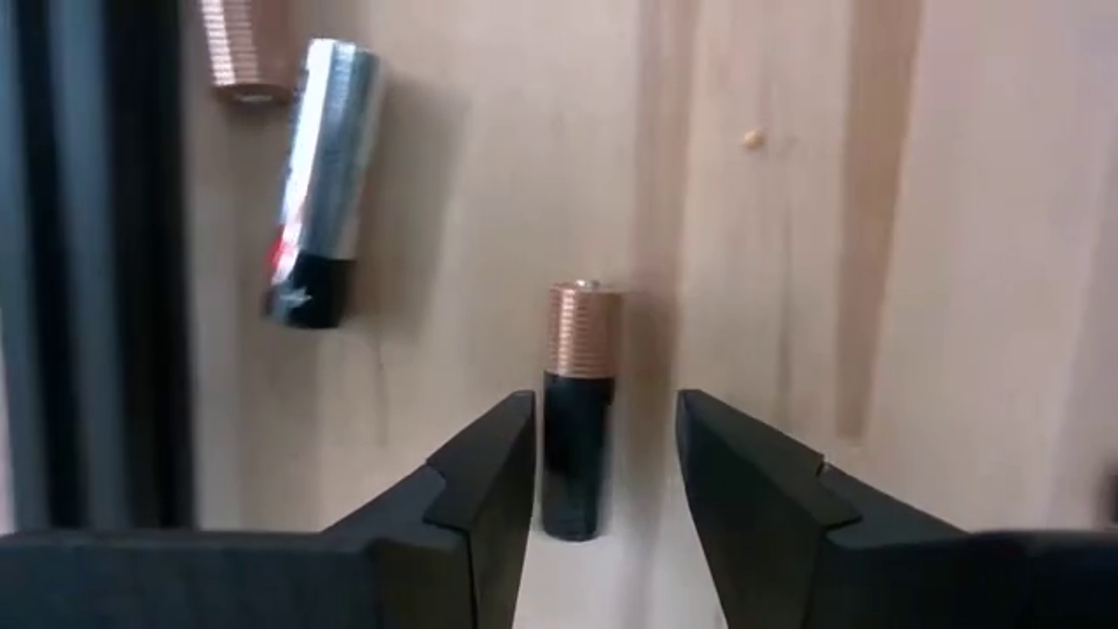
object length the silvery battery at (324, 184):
5 cm.
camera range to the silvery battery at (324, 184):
9 cm.
